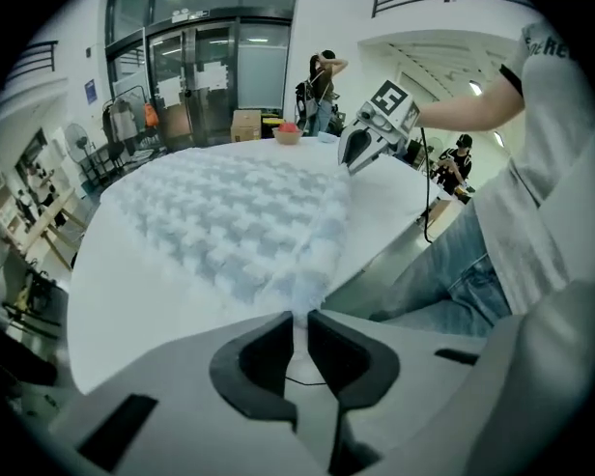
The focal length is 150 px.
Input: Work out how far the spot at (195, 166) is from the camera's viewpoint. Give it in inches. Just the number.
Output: 11.6
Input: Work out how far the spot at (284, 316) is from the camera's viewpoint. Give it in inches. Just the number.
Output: 3.8
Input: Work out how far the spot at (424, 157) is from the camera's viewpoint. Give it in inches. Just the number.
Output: 124.6
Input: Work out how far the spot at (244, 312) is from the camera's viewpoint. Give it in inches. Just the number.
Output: 5.1
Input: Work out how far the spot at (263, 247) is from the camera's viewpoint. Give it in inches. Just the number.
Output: 7.0
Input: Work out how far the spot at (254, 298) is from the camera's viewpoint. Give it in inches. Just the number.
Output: 5.4
